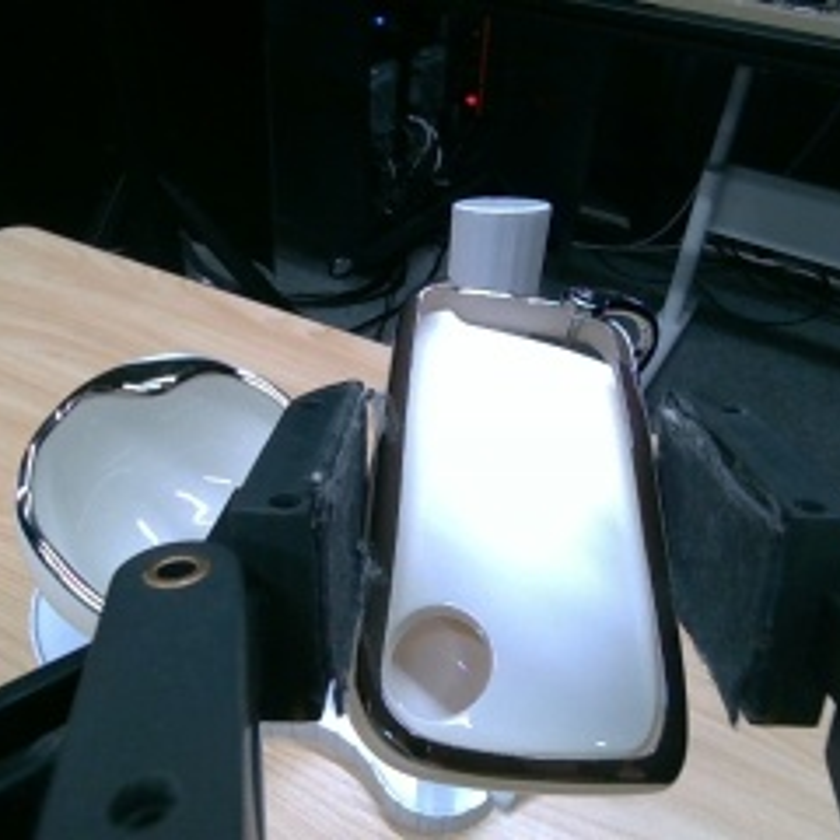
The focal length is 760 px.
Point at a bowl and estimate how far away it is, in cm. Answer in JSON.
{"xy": [145, 446], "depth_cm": 36.0}
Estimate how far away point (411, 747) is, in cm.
8.1
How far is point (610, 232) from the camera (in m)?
2.065
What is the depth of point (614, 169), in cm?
203.5
